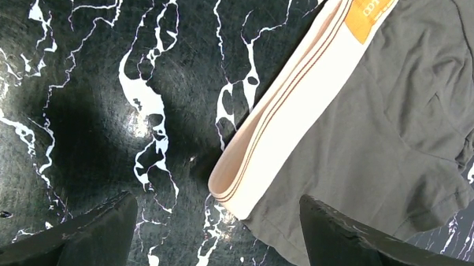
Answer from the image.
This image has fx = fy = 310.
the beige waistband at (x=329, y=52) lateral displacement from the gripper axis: 3 in to the right
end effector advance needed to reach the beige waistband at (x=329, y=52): 4 in
